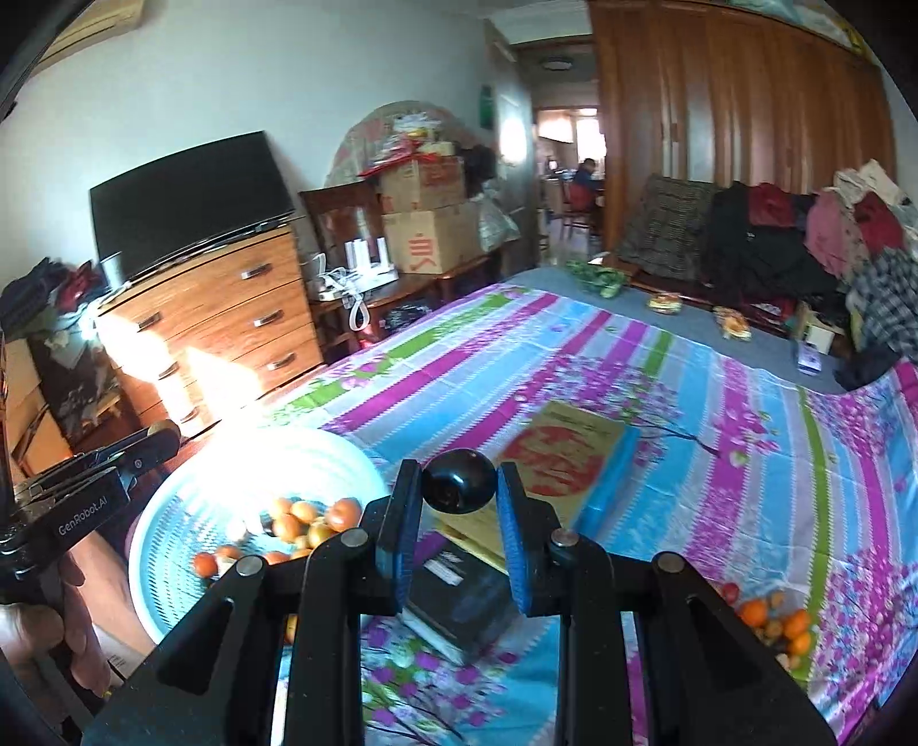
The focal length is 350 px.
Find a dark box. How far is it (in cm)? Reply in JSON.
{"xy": [459, 603], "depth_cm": 27.6}
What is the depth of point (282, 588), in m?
0.065
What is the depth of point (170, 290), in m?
0.818
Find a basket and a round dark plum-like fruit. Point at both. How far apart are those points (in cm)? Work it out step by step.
Basket: at (172, 517), depth ≈ 33.3 cm
Round dark plum-like fruit: at (459, 481), depth ≈ 11.2 cm
Gap in the image plane ≈ 41.5 cm
Depth gap = 33.3 - 11.2 = 22.1 cm
Distance = sqrt(gap in the image plane^2 + depth gap^2) = sqrt(41.5^2 + 22.1^2) = 47.0 cm
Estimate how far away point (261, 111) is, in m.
1.077
